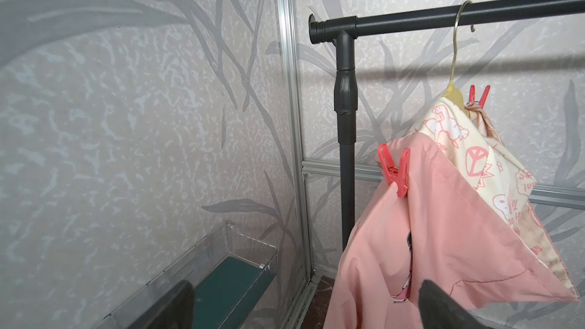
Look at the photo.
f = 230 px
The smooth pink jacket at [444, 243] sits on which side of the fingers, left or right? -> Right
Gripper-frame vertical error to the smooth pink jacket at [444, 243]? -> Down by 111 mm
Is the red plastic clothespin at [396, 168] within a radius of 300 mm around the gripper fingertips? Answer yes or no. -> Yes
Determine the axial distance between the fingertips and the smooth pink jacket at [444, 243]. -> 137 mm
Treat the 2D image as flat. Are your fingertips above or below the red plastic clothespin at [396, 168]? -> Below
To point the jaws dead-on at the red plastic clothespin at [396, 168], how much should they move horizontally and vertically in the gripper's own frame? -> Right by 92 mm, down by 26 mm
